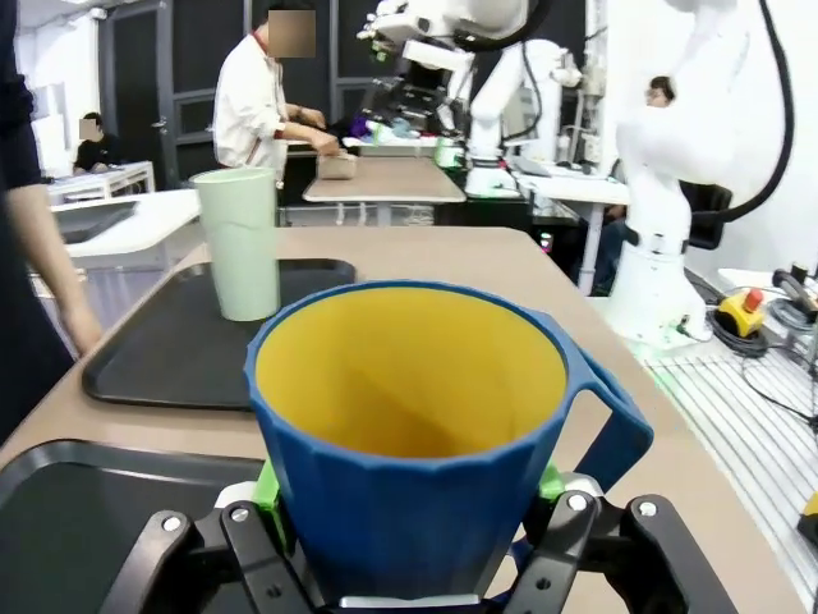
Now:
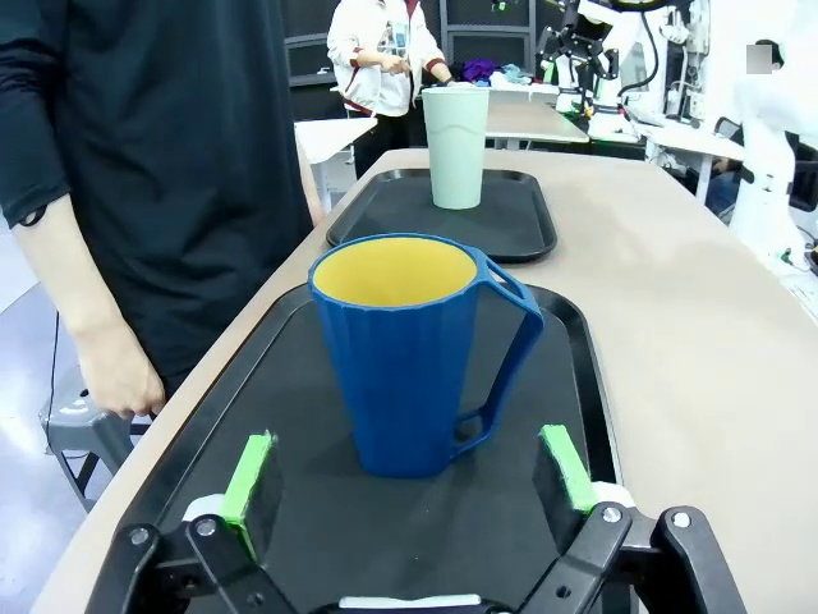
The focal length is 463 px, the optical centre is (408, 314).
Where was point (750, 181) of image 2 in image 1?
[635, 242]
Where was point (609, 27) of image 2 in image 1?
[449, 73]
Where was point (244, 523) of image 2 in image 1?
on the gripper
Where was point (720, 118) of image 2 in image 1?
[616, 160]
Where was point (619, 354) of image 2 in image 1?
hidden
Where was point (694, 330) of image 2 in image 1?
hidden
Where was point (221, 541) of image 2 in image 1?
on the gripper
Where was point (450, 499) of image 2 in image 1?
out of view
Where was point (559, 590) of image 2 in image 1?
on the gripper
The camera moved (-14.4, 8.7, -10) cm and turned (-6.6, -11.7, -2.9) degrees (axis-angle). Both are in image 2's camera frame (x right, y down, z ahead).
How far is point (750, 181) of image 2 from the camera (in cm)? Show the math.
Same point in image 1: (635, 242)
Lens distortion: too large to triangulate
Depth ~ 69.9 cm
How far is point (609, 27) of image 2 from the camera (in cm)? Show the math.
Same point in image 1: (449, 73)
Lens distortion: too large to triangulate
Depth ~ 61.5 cm
